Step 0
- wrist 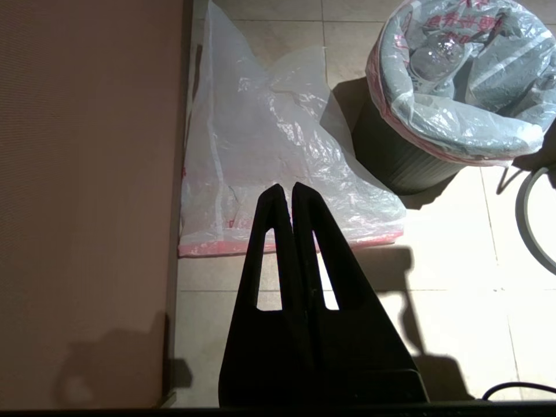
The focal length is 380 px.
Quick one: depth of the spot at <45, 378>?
26.8 cm
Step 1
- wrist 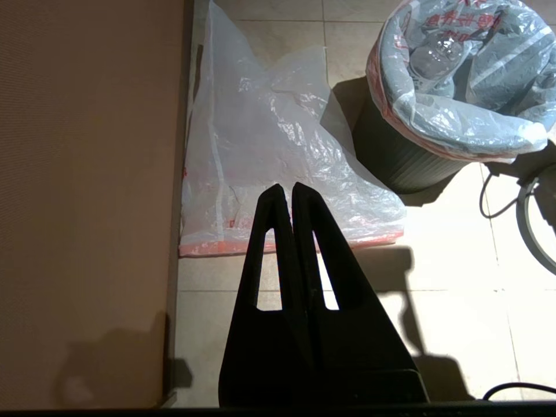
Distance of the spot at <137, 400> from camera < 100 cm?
yes
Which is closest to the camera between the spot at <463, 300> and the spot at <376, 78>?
the spot at <376, 78>
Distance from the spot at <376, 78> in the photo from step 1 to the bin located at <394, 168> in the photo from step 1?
20.1 cm
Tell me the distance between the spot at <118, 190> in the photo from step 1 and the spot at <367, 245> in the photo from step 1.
48.9 cm
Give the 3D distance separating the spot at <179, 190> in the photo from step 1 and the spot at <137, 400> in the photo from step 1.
36.1 cm
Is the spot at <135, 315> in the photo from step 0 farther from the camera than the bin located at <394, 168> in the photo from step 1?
no
